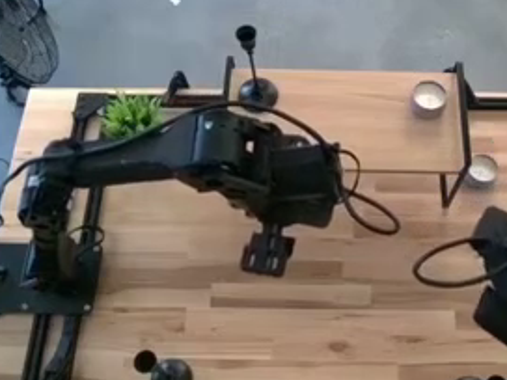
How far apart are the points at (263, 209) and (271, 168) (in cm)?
8.4
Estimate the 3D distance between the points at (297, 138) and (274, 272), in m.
0.17
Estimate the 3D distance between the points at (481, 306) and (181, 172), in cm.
35.5
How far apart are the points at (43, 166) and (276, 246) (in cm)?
27.3
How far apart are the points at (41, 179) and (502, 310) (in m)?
0.51
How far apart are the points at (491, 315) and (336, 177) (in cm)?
22.5
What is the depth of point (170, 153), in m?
0.58
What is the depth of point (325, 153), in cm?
61.7
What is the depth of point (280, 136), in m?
0.76
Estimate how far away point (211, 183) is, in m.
0.58
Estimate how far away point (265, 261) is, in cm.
71.7
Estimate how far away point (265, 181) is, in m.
0.60
